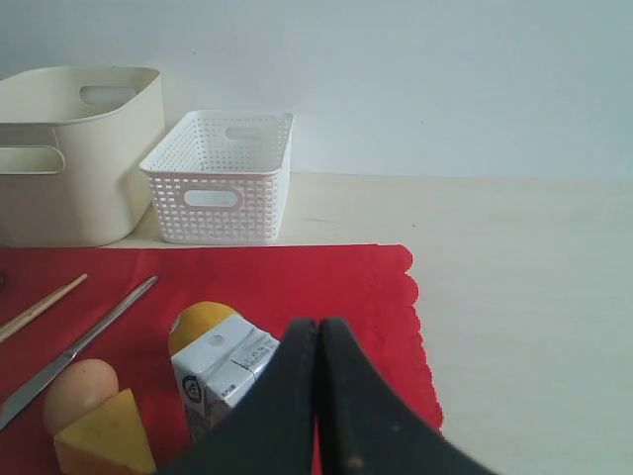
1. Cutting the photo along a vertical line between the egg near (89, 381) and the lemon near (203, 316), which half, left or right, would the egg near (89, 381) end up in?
left
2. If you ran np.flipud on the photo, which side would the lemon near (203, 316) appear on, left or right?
left
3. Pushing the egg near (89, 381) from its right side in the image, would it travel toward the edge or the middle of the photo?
the edge
